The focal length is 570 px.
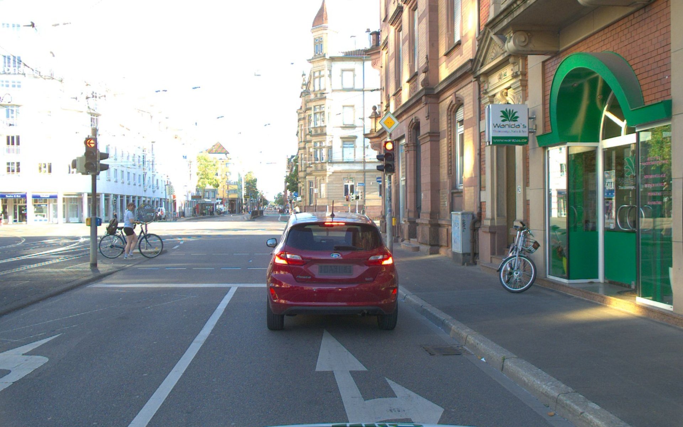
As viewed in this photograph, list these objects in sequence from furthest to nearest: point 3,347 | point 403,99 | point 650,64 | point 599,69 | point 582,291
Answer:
point 403,99 → point 582,291 → point 599,69 → point 650,64 → point 3,347

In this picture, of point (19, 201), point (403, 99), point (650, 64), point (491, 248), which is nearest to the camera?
point (650, 64)

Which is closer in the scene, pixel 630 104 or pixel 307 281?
pixel 307 281

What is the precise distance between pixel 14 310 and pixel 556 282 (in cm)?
859

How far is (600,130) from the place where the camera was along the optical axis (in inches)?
379

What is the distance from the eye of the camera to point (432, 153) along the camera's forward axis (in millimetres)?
17451

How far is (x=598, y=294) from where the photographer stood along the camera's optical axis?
8.67 meters

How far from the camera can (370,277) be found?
6.99 metres

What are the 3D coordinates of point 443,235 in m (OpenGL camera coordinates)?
(2.86, -0.70, -16.96)

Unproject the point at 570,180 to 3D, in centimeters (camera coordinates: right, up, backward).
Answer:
(375, 48, -962)

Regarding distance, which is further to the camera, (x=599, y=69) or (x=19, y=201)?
(x=19, y=201)

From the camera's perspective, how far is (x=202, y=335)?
700 centimetres

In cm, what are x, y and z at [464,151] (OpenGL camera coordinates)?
(340, 163, -1664)

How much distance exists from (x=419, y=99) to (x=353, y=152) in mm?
47688

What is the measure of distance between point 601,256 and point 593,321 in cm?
272

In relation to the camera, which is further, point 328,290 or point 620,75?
point 620,75

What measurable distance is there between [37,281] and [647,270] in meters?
10.9

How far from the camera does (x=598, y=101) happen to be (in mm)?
9391

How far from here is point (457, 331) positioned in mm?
7230

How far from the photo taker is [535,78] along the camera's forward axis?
10661 mm

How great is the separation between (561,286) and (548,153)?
90.5 inches

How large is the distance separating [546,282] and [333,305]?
5.09 m

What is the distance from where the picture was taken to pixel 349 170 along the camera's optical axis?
65.4 meters
